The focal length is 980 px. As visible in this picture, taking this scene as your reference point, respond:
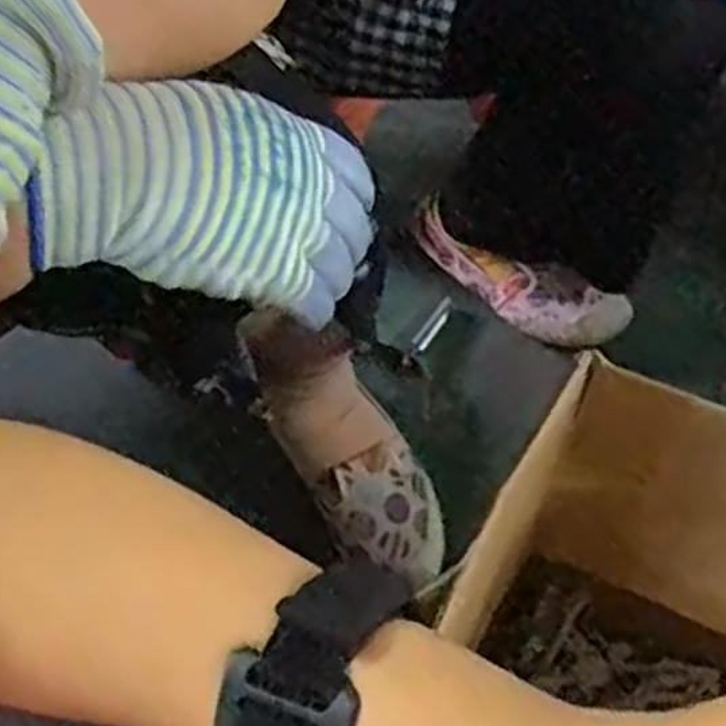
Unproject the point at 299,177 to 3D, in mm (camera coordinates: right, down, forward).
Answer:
(-25, -74, 386)

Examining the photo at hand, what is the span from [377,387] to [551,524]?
0.384 meters

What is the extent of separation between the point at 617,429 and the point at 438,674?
284 mm

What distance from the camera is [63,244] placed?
337mm

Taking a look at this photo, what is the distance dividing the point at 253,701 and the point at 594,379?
0.285 meters

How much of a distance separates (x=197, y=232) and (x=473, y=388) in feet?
1.921

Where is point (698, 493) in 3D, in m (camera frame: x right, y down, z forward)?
(0.162, 0.062, 0.499)

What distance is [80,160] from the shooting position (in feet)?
1.092

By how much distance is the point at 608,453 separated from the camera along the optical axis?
50.3 cm

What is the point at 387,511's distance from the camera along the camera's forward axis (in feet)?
2.602

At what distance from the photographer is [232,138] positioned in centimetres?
36.2

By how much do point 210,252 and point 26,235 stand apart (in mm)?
69

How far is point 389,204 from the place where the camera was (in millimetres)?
1106

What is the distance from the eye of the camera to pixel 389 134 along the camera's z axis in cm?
103.9

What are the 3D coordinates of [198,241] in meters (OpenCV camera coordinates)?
(-0.061, -0.045, 0.357)

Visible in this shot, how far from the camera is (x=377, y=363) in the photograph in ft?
2.979

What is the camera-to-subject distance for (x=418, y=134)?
1048 millimetres
